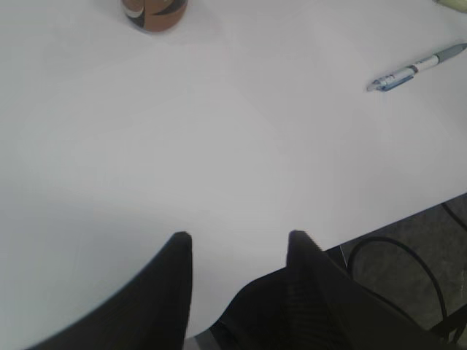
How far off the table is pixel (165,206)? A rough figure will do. 0 mm
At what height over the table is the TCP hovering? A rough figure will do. 202 mm
